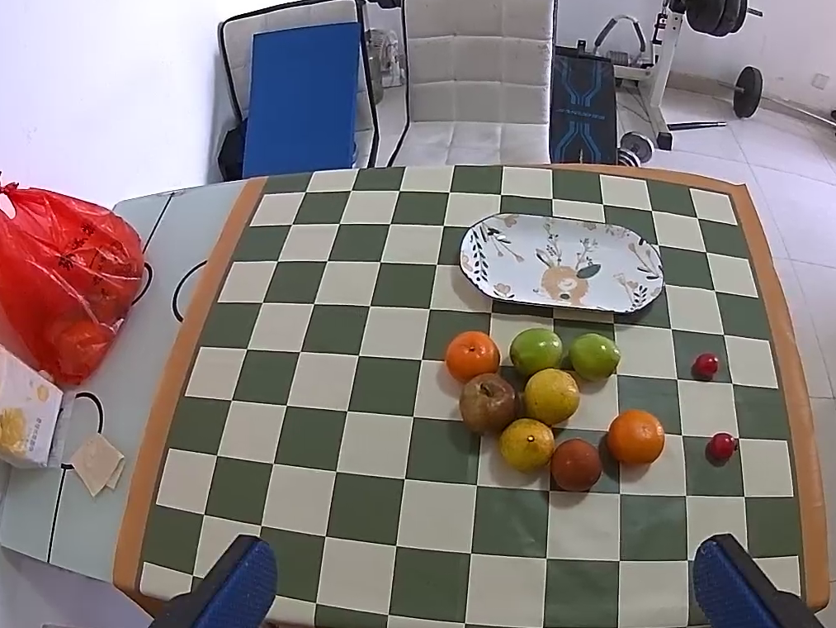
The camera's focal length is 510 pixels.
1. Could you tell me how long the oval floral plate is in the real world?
0.277 metres
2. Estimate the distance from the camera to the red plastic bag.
0.517 metres
